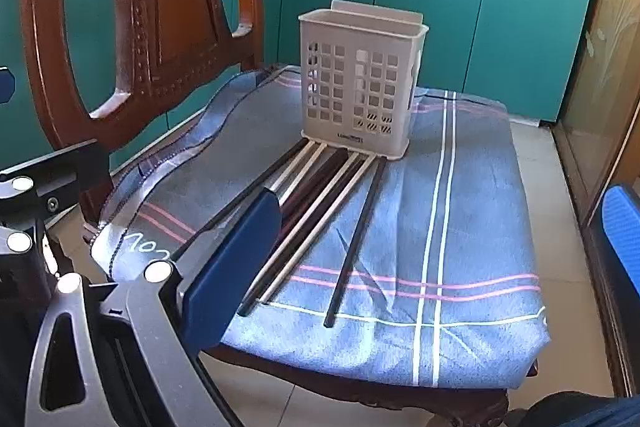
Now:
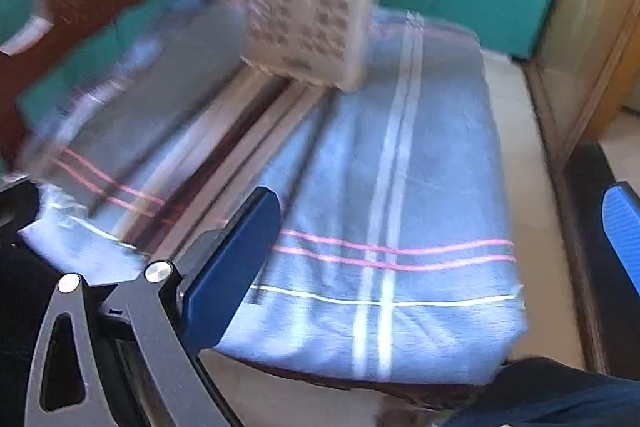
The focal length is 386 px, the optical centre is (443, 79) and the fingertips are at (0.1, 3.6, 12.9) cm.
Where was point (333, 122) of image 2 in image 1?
[384, 186]
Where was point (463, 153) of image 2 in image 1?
[496, 209]
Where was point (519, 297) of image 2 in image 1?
[542, 315]
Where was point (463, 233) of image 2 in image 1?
[497, 271]
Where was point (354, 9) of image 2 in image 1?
[399, 91]
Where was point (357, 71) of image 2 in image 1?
[401, 142]
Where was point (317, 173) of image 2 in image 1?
[374, 227]
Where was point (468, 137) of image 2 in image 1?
[499, 196]
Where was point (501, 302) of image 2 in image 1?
[528, 320]
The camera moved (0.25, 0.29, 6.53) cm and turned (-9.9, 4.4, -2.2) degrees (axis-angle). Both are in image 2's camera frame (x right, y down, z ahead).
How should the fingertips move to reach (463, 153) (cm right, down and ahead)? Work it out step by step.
Match in image 1: (496, 209)
Lens distortion: too large to triangulate
Estimated depth ~ 31.6 cm
Right of the camera = (x - centre x) * depth / focal length = (463 - 443) * 31.6 / 386 = 1.6 cm
Down from the camera = (y - centre y) * depth / focal length = (153 - 79) * 31.6 / 386 = 6.1 cm
From the fingertips = (right, down, depth) - fingertips = (1.6, 6.1, 31.6) - (0.1, 3.6, 12.9) = (1.5, 2.5, 18.7) cm
Between the fingers? no
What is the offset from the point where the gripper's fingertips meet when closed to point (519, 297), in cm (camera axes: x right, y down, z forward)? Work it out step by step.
Match in image 1: (542, 315)
Lens distortion: too large to triangulate
Estimated depth ~ 18.8 cm
Right of the camera ~ 4.3 cm
Down from the camera ~ 12.2 cm
From the fingertips = (right, down, depth) - fingertips = (4.3, 12.2, 18.8) - (0.1, 3.6, 12.9) = (4.2, 8.6, 5.9) cm
Between the fingers? no
